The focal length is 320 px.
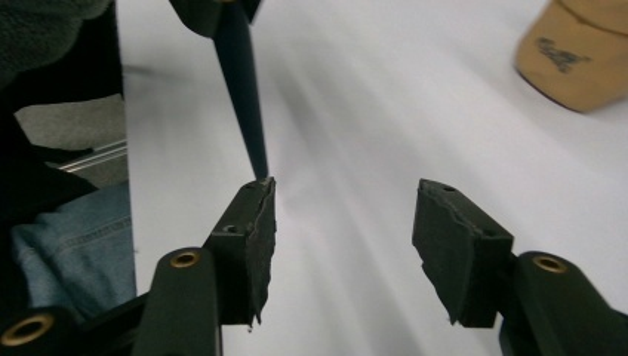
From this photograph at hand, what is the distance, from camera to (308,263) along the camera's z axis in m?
0.187

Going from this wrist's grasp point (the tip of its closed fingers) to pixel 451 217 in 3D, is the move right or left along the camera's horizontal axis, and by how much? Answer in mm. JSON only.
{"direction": "right", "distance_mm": 25}

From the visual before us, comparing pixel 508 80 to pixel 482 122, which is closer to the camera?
pixel 482 122

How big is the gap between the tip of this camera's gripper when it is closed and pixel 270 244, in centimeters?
3.1

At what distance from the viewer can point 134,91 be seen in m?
0.300

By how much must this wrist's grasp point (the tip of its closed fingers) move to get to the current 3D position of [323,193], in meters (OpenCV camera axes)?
(-0.002, 0.004, 0.102)

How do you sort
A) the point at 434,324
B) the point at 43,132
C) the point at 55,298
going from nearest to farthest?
the point at 434,324 < the point at 55,298 < the point at 43,132

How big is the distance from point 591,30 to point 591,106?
54mm

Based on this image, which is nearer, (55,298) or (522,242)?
(522,242)

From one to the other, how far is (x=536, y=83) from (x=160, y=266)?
0.278 metres

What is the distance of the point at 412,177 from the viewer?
0.213 meters

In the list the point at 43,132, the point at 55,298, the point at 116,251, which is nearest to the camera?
the point at 55,298

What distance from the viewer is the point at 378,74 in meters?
0.279

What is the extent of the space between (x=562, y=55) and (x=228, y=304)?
25.7cm

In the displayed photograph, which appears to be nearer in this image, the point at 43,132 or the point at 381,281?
the point at 381,281

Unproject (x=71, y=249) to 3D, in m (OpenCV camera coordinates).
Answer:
(-0.214, 0.064, 0.283)

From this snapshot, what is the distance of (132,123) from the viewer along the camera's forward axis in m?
0.274

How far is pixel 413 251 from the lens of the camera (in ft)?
0.602

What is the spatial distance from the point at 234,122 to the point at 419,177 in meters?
0.151

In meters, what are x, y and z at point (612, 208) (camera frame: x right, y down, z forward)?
(0.172, 0.018, 0.185)

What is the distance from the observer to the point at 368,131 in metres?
0.242

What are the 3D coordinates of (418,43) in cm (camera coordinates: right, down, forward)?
(9.7, -12.5, 29.8)

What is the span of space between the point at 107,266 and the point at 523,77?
0.390 m

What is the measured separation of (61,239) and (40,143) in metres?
0.980

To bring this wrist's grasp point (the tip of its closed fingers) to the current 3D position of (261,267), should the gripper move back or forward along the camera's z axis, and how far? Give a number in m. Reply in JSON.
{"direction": "back", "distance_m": 0.030}

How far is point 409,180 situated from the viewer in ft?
0.695

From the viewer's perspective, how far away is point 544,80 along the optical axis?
232 mm
